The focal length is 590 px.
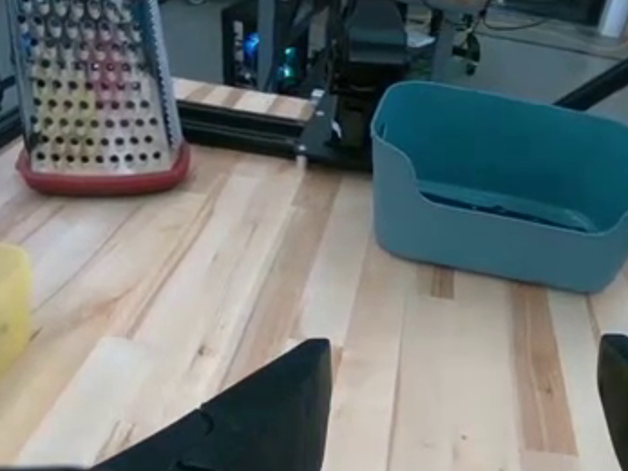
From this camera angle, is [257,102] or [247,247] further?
[257,102]

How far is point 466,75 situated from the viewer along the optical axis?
3.38 metres

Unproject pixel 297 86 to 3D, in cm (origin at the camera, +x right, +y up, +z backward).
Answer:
(-5.5, 60.8, -248.0)

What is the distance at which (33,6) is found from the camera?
1.782 feet

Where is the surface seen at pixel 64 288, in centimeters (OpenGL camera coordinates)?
(-19.6, -4.4, -51.1)

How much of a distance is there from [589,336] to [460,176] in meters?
0.25

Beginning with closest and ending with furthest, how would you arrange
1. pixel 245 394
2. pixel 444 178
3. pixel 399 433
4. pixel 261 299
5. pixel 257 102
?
pixel 245 394
pixel 399 433
pixel 261 299
pixel 444 178
pixel 257 102

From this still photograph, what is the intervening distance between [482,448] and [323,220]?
0.30 metres

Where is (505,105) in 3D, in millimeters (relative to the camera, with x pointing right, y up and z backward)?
(209, 141, -619)

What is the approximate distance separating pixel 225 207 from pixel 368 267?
6.57 inches

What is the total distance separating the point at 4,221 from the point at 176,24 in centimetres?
323.9

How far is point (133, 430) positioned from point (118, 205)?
277 mm

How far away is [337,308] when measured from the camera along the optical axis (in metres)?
0.51

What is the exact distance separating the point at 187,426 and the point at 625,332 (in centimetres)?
52.0

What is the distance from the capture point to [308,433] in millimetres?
89

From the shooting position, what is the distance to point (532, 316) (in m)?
0.51

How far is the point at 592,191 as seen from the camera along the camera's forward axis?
61.4 cm

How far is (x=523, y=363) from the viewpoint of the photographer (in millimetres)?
457

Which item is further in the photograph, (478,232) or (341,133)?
(341,133)

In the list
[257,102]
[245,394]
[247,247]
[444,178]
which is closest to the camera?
[245,394]

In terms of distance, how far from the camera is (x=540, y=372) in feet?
1.48

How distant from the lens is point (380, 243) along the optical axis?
0.58 meters

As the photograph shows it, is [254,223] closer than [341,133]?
Yes
